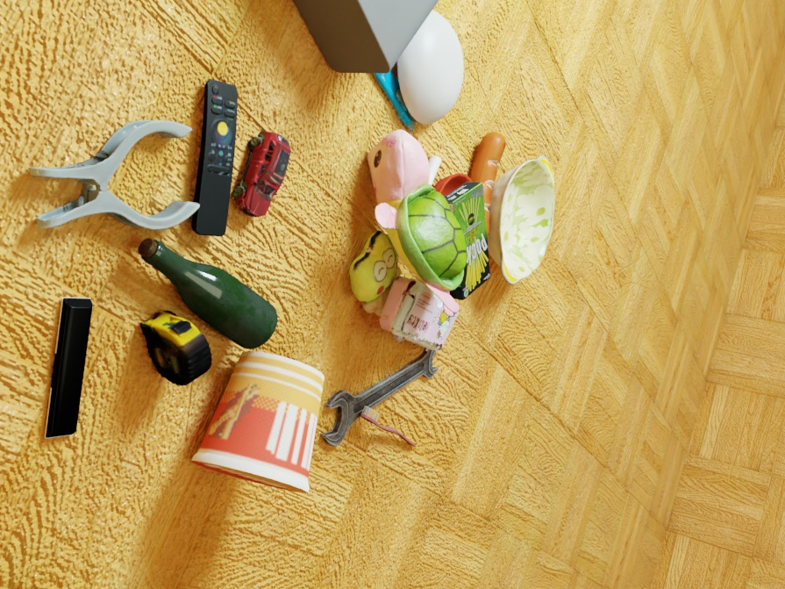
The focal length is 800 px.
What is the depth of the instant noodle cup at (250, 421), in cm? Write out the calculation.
Edges: (281, 356), (249, 479)
Real span: about 13.5 cm
Apparent span = sqrt((281 - 249)^2 + (479 - 356)^2) = 127 px
Depth = focal length * real span / apparent span = 800 * 13.5 / 127 = 85.0 cm
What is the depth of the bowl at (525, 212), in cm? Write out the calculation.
Edges: (523, 163), (520, 280)
Real span: about 18.9 cm
Apparent span = sqrt((523 - 520)^2 + (280 - 163)^2) = 117 px
Depth = focal length * real span / apparent span = 800 * 18.9 / 117 = 129.2 cm
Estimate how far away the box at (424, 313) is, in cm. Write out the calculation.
Edges: (385, 302), (452, 327)
Real span: about 9.7 cm
Apparent span = sqrt((452 - 385)^2 + (327 - 302)^2) = 72 px
Depth = focal length * real span / apparent span = 800 * 9.7 / 72 = 107.8 cm
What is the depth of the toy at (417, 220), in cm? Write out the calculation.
Edges: (387, 134), (450, 291)
Real span: about 20.9 cm
Apparent span = sqrt((450 - 387)^2 + (291 - 134)^2) = 169 px
Depth = focal length * real span / apparent span = 800 * 20.9 / 169 = 98.9 cm
